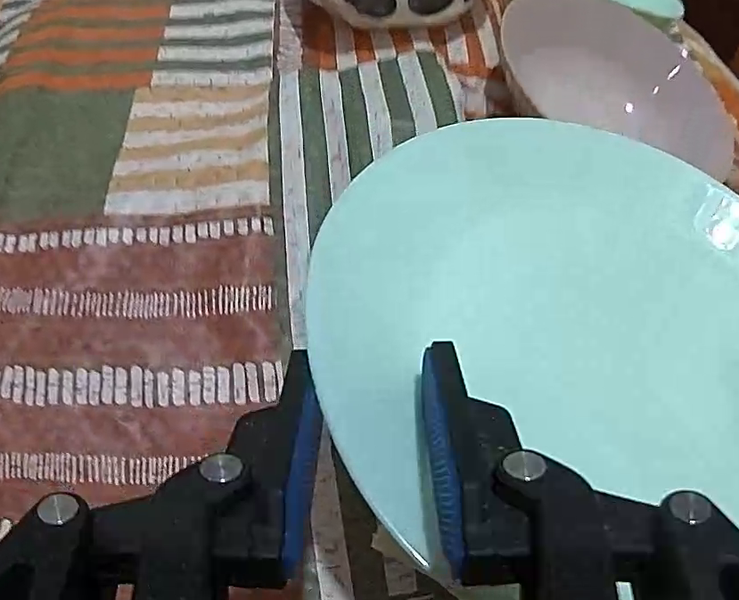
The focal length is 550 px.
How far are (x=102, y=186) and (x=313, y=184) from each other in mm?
110

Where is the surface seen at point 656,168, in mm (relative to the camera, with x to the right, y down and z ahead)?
(103, -45, 173)

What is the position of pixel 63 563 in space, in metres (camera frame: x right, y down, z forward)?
(-0.040, 0.036, 0.058)

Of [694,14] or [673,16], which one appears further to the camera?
[694,14]

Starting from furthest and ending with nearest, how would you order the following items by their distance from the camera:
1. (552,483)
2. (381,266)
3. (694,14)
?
(694,14) > (381,266) > (552,483)

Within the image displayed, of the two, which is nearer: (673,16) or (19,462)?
(19,462)

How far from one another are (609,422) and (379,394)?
6.6 centimetres

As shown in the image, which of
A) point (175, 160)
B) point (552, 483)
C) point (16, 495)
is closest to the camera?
point (552, 483)

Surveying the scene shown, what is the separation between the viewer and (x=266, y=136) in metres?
0.272

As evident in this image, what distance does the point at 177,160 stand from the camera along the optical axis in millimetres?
265

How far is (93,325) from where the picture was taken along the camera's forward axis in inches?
8.80

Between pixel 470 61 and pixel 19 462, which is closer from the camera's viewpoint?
pixel 19 462

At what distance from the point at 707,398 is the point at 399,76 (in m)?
0.232

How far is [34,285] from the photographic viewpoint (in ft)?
0.740

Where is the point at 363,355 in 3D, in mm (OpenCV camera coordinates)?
(-1, 12, 116)

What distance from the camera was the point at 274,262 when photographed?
0.812 ft

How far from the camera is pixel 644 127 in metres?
0.304

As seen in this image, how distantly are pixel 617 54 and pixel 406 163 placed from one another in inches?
9.69

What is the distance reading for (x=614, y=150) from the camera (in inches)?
6.78

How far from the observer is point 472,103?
0.282 metres

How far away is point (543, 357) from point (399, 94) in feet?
0.629

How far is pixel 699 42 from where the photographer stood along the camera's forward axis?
0.416m

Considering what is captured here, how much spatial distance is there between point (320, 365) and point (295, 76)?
23.7 centimetres
